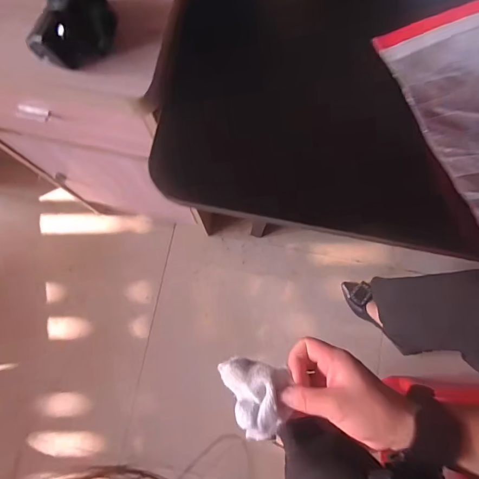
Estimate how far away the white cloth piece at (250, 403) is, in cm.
35.0
